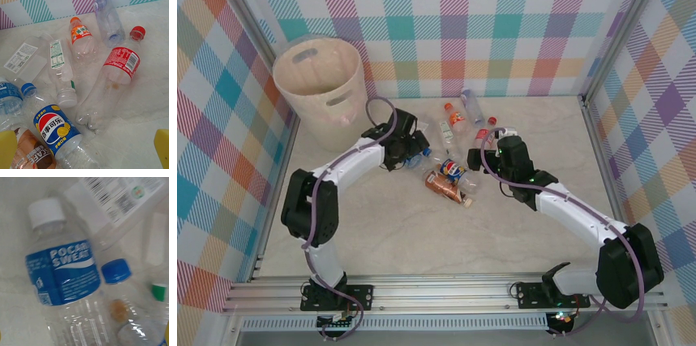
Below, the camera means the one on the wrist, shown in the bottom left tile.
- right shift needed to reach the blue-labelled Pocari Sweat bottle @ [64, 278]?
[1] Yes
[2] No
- 2
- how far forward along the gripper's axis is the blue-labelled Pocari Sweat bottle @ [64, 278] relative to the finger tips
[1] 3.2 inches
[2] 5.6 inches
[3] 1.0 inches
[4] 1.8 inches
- 4
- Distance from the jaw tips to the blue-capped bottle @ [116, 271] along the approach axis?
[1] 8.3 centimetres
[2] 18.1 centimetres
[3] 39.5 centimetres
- 1
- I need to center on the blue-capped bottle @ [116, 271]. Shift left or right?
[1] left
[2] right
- 2
